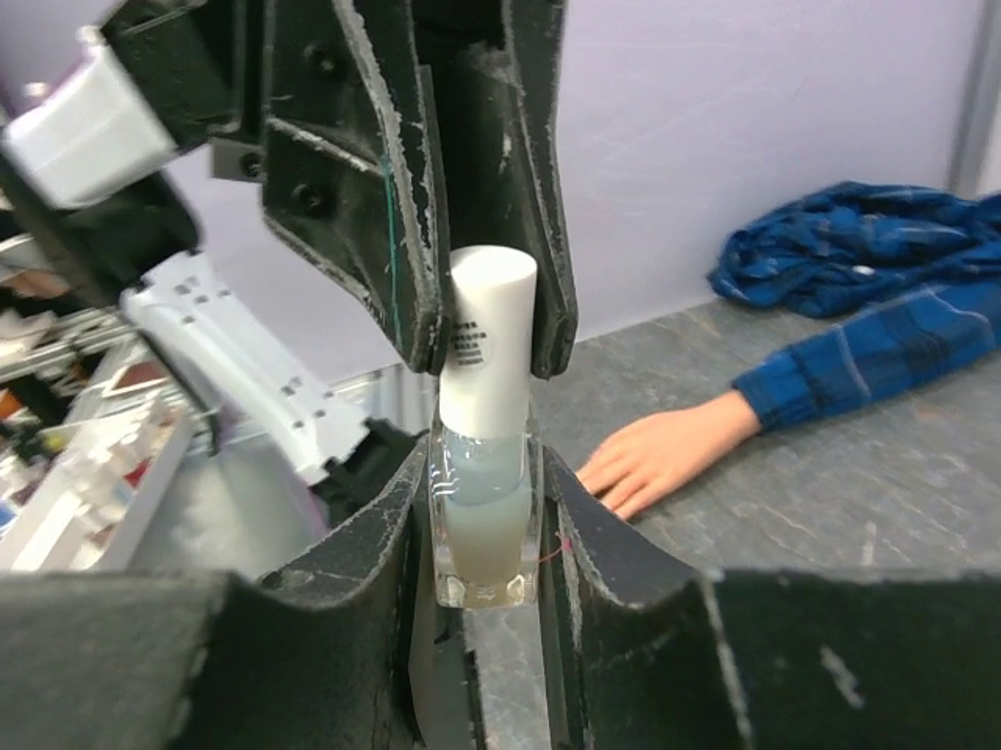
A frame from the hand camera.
### Which side edge of the image, left or right, would the blue plaid sleeve located at 909,339 reach first if pushed sideways along the shortest route out?
Right

### For an observer way out past the white cap located at 488,366 and the blue plaid sleeve located at 909,339, facing the camera, which would be the foreground object, the white cap located at 488,366 or the blue plaid sleeve located at 909,339?
The blue plaid sleeve

### Which side edge of the image is the blue plaid sleeve located at 909,339 close to, right or left?
Right

### Suppose a laser rangefinder on the camera measures both. Which reflection returns later, the blue plaid sleeve located at 909,339 or the bottle located at 485,449?
The blue plaid sleeve

